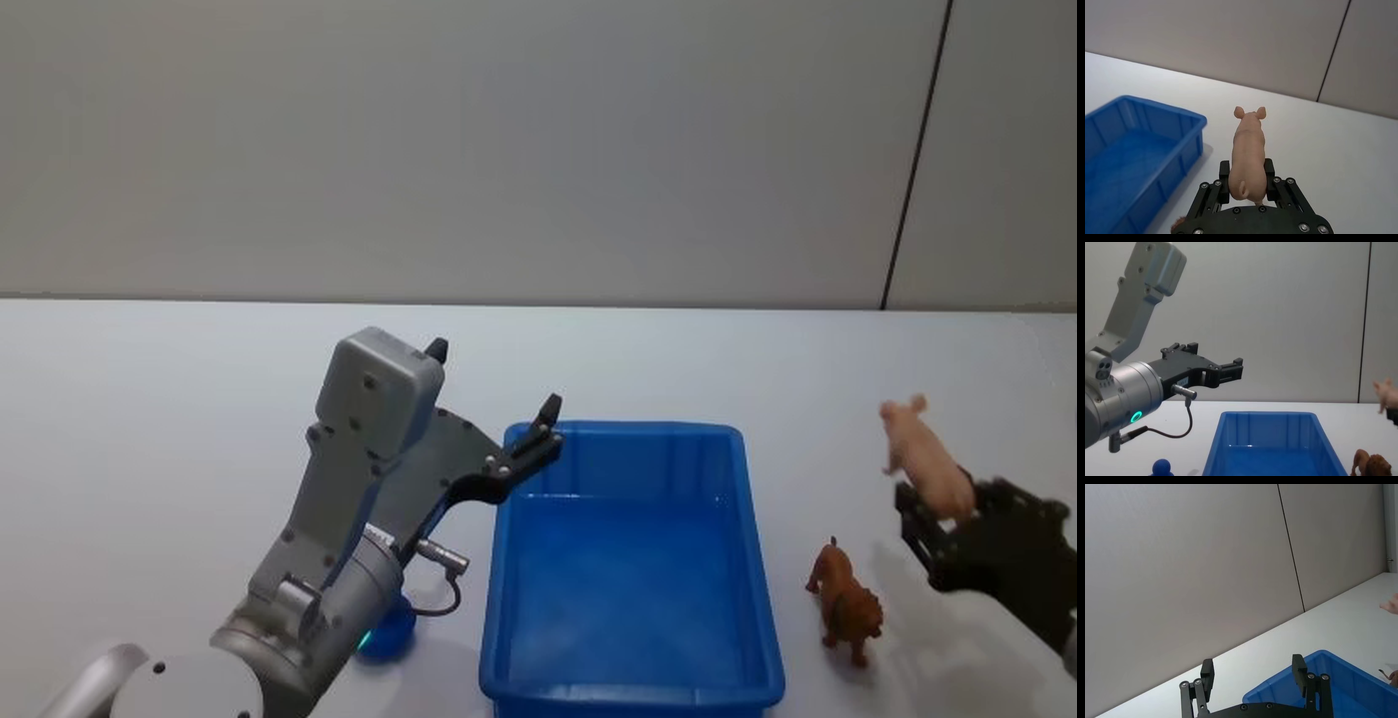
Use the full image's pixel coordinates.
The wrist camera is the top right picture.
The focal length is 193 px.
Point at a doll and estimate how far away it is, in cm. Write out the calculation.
Location: (1248, 151)
Endpoints: (1231, 155), (1264, 155)
Apparent span = 1264 − 1231 = 33 px
Real span ≈ 2.8 cm
Distance = focal length × real span / apparent span = 193 × 2.8 / 33 = 16.4 cm
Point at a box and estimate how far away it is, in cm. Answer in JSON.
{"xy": [1143, 104], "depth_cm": 33.9}
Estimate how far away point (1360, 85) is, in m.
0.455
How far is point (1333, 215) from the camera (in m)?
0.263
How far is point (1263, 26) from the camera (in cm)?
46.3
